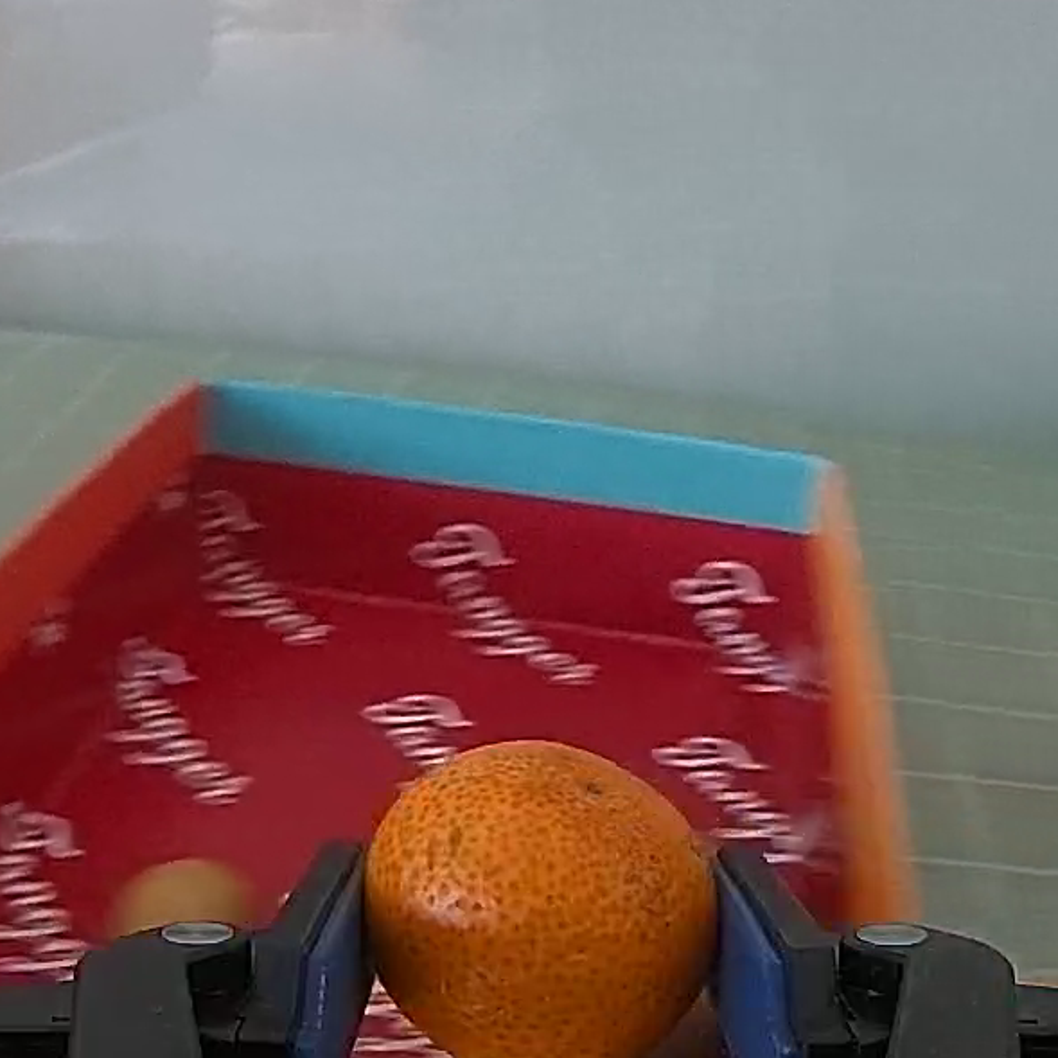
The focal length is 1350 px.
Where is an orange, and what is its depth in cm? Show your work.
Pixel: (539, 897)
Edge pixels: (400, 797), (676, 1023)
Size in the image = √((676 − 400)² + (1023 − 797)²) = 357 px
Physical size ≈ 3.5 cm
Distance = focal length × physical size ÷ size in the image = 1350 × 3.5 ÷ 357 = 13.2 cm
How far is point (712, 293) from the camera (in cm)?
54.0
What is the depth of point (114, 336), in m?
0.583
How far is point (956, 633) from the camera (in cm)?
37.4
